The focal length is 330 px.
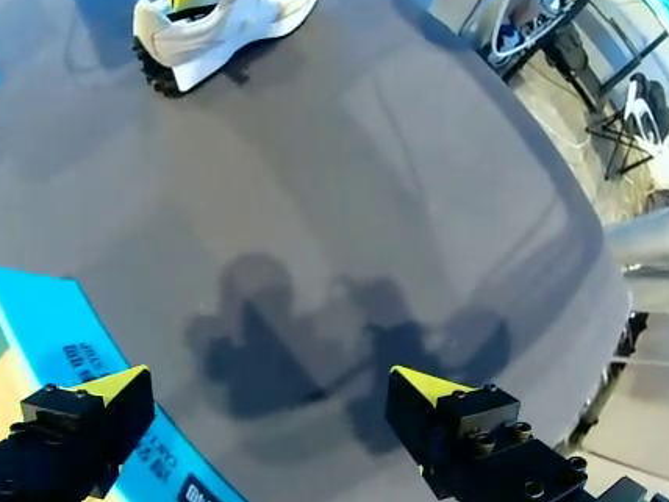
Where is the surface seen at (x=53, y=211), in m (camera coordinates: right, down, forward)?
(-0.320, -0.046, 0.278)

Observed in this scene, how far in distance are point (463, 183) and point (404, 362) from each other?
219 millimetres

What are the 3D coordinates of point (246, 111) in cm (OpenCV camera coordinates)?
(-9.5, -15.9, 34.2)

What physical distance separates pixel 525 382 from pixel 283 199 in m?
0.385

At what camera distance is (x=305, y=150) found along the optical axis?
34.7cm

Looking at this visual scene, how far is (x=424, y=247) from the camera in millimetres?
356

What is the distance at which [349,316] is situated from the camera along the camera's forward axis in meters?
0.327

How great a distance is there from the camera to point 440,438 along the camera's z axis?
7.7 cm

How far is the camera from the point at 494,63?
3.700 ft

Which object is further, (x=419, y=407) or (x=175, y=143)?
(x=175, y=143)

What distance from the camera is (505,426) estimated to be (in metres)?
0.073

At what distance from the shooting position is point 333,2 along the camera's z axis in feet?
1.305

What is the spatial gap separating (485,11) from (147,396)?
98.7 cm

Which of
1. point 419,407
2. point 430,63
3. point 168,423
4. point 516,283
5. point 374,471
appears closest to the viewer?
point 419,407

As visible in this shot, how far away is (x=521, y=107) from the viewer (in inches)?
16.96

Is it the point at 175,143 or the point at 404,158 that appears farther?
the point at 404,158

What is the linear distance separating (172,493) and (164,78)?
41.5 centimetres

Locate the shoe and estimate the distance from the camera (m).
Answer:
(236, 5), 0.273 m
